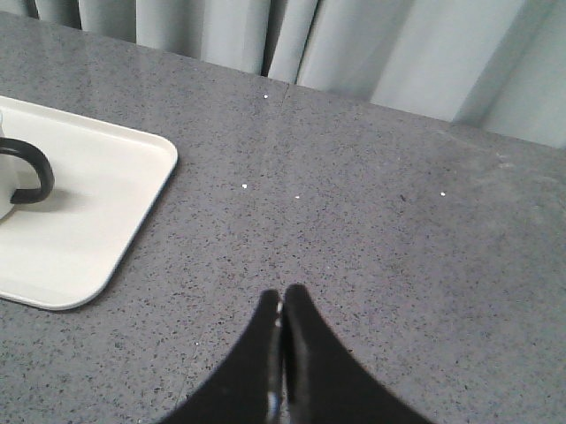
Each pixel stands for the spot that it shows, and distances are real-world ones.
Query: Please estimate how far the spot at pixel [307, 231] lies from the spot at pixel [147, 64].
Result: Roughly 34.4 centimeters
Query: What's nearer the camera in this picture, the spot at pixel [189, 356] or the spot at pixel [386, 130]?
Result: The spot at pixel [189, 356]
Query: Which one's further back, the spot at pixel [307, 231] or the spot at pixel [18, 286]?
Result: The spot at pixel [307, 231]
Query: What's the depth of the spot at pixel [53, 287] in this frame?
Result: Roughly 34.5 centimeters
